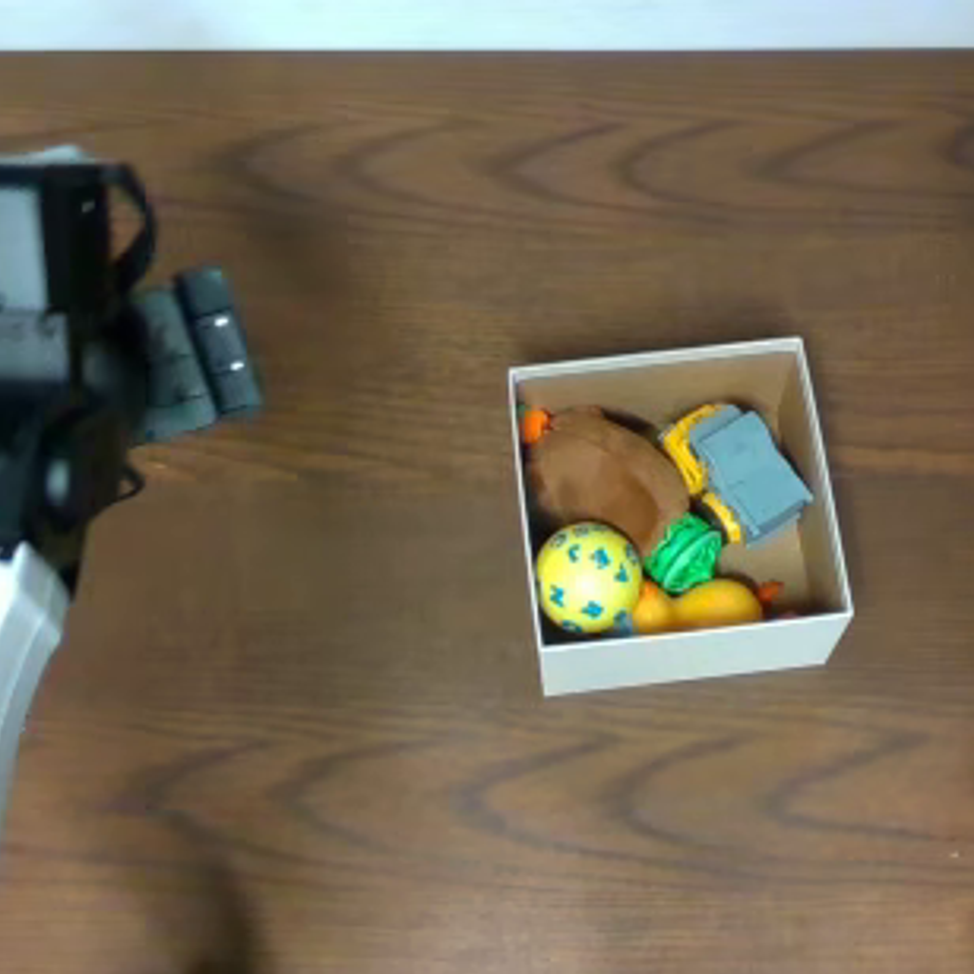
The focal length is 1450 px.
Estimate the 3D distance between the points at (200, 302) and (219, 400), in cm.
4.5
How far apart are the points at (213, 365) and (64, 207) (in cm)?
15.1
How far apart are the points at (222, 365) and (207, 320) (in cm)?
2.1
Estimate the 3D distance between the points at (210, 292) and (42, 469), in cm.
20.9
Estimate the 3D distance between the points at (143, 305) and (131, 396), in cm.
5.9
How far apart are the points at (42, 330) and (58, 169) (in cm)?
5.8
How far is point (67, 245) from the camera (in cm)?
51.8
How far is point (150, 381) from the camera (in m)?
0.64
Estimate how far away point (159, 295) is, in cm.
62.7
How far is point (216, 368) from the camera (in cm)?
66.0
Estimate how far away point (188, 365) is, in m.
0.64
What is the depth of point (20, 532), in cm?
45.1
